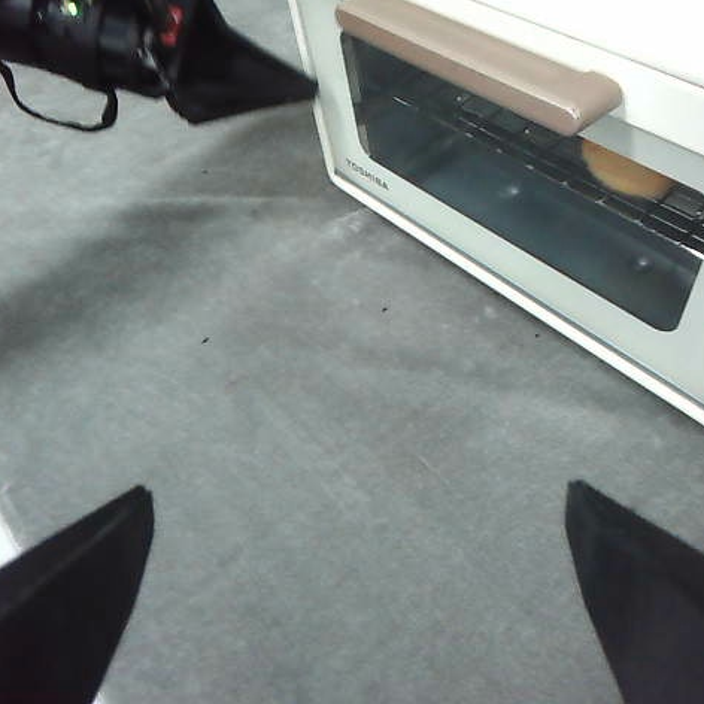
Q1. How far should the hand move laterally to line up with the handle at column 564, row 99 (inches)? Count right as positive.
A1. 2.9

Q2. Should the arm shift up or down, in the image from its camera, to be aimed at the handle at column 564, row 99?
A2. up

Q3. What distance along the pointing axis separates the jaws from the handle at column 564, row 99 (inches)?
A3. 5.9

